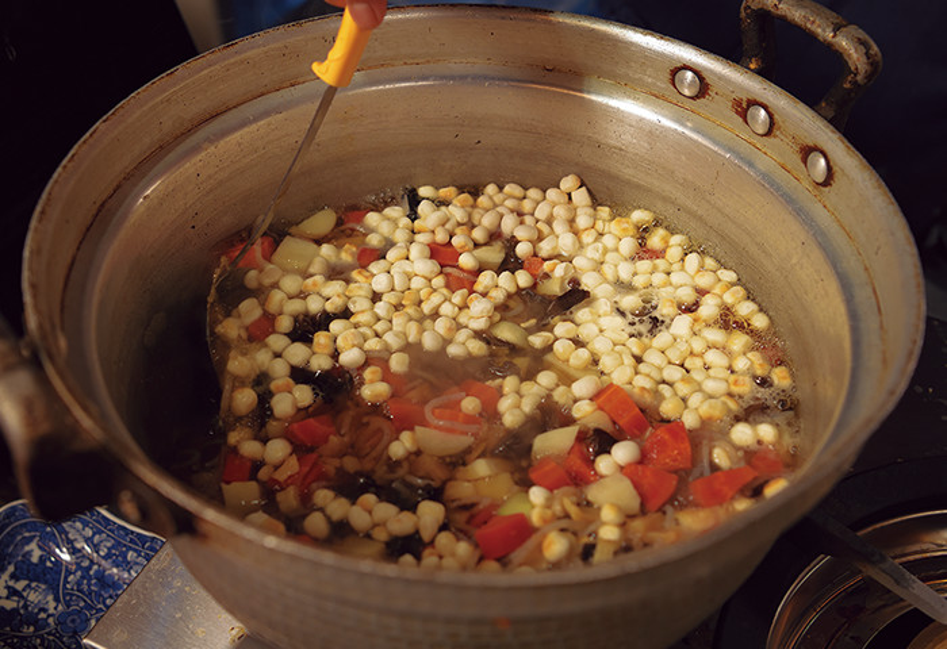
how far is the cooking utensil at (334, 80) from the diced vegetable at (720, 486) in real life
0.243 m

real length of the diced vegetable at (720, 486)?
0.030 m

